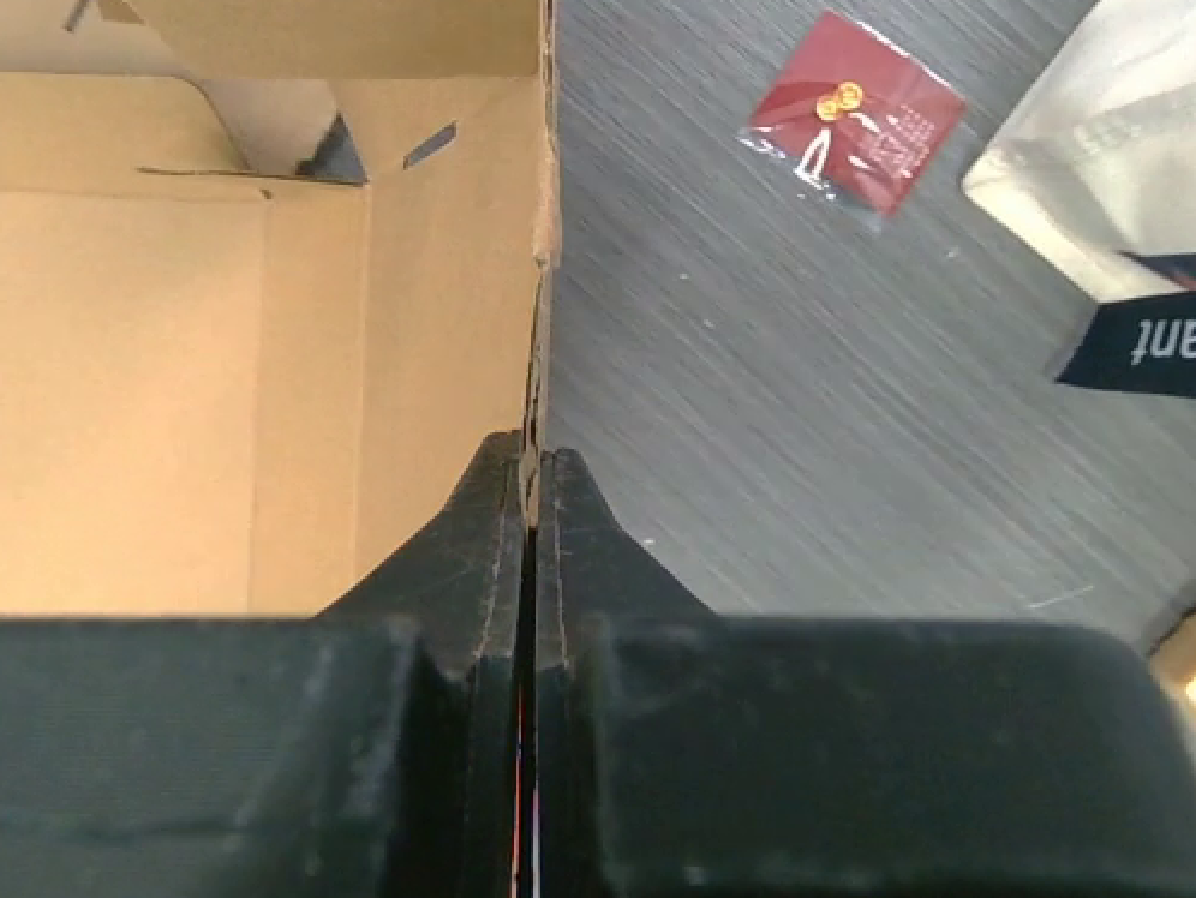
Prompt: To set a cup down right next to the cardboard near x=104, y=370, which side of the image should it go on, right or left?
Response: Left.

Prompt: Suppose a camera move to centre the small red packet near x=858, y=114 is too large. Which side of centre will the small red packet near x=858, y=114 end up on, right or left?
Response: Left.

